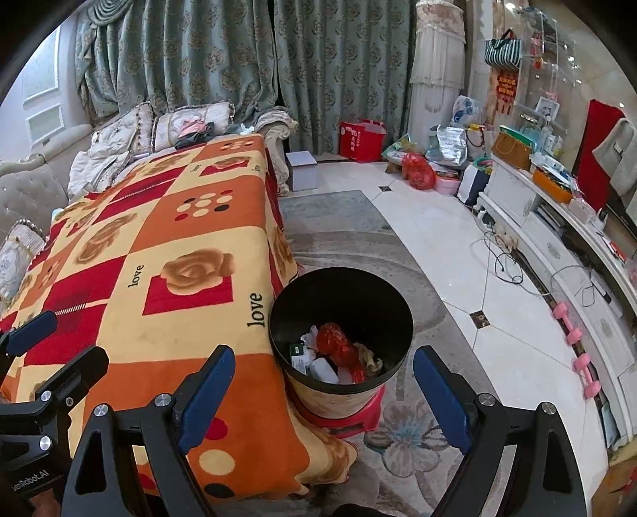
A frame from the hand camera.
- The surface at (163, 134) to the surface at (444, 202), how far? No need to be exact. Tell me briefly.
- Around 2.11 metres, point to point.
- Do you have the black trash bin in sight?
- yes
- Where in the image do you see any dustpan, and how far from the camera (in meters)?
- I can't see the dustpan here.
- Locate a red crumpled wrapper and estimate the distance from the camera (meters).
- (338, 346), 0.43 metres
